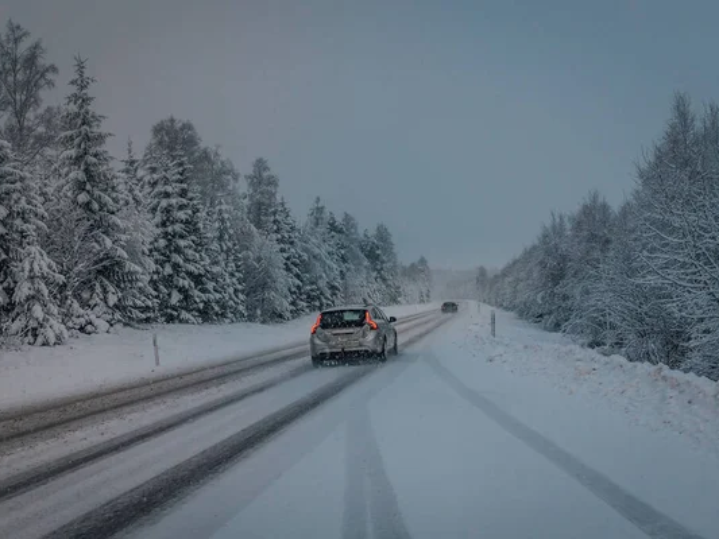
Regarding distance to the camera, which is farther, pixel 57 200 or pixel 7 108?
pixel 7 108

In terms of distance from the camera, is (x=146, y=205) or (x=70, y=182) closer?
(x=70, y=182)

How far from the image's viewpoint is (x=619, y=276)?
18.6 m

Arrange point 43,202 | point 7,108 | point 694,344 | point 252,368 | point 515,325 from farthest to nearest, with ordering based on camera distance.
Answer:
point 515,325 > point 7,108 > point 43,202 > point 252,368 > point 694,344

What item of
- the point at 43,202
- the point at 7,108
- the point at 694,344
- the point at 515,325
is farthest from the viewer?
the point at 515,325

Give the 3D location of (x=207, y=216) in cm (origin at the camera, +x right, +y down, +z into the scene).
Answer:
(-1008, -351, 3314)

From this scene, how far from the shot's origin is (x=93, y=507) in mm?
4340

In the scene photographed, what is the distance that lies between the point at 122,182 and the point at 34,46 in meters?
10.2

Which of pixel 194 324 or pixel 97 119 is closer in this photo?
pixel 97 119

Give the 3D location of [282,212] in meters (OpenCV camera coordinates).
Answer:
(-6.71, -4.98, 43.78)

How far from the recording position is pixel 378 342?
14889mm

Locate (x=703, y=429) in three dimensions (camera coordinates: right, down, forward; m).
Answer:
(4.16, 1.93, 6.20)

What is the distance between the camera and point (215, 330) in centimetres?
2753

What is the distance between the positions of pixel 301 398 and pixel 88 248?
15.2m

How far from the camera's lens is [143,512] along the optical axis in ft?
13.8

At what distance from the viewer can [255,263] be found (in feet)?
122

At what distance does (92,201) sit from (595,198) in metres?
39.5

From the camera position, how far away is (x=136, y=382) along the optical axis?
12.9 metres

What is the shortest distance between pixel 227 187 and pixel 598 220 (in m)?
30.4

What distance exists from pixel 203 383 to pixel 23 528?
26.7ft

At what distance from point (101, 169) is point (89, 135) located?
1.56 meters

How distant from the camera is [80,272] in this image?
67.3 feet

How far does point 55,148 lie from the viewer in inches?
992
